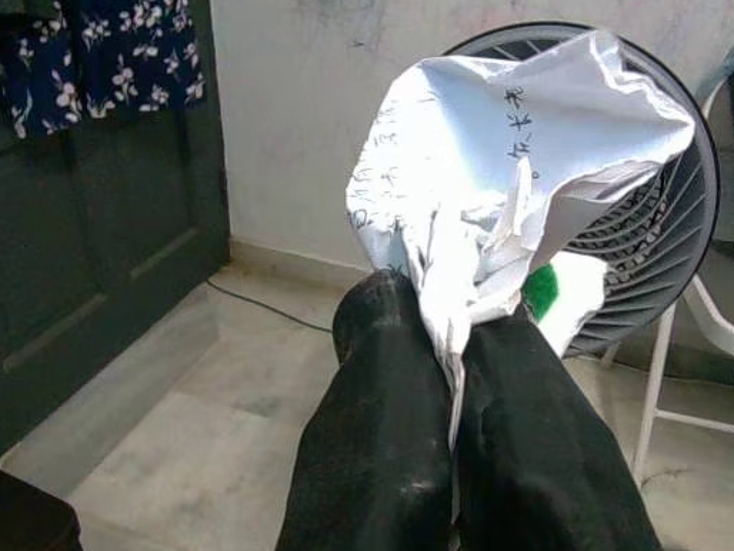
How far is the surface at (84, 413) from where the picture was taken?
approximately 109.2 cm
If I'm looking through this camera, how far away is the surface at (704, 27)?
approximately 97.3 cm
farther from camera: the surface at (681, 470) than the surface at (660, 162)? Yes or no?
yes
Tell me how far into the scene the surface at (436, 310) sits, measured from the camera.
approximately 7.2 cm
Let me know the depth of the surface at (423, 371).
approximately 6.5 cm
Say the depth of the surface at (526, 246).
approximately 8.6 cm
